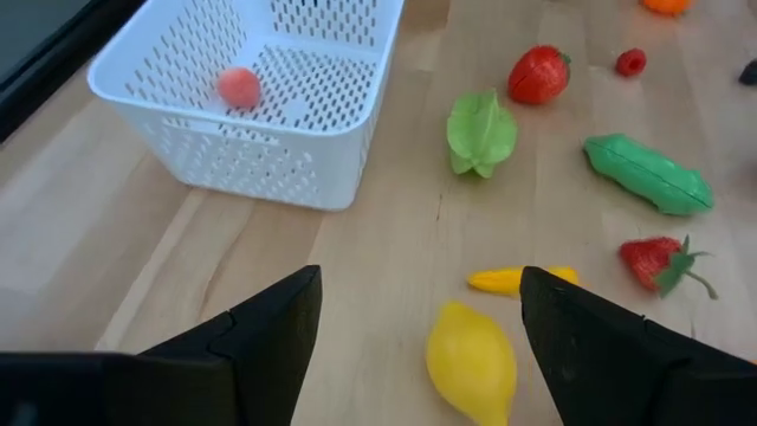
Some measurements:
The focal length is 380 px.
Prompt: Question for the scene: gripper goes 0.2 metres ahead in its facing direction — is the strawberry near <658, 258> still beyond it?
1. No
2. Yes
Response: 1

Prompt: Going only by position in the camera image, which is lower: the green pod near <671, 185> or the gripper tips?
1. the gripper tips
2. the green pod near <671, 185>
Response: 1

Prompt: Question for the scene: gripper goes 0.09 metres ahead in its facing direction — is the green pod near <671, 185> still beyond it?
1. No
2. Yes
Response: 2

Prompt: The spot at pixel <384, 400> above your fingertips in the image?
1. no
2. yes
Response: 1

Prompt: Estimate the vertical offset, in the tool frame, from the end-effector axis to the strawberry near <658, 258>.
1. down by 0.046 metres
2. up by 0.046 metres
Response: 1

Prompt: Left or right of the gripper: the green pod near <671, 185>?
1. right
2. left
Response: 1

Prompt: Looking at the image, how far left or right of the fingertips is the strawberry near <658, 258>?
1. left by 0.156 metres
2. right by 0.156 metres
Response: 2

